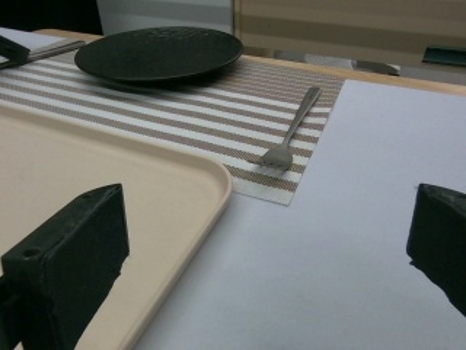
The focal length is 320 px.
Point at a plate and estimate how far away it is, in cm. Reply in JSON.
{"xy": [160, 54], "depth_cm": 42.3}
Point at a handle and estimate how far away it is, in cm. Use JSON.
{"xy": [312, 94], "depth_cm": 34.1}
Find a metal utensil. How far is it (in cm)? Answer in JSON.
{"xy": [275, 159], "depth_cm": 25.0}
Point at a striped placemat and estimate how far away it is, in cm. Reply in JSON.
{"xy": [219, 115], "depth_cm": 30.7}
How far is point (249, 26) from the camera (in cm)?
139.6
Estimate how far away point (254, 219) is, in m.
0.201
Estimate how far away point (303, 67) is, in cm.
46.3
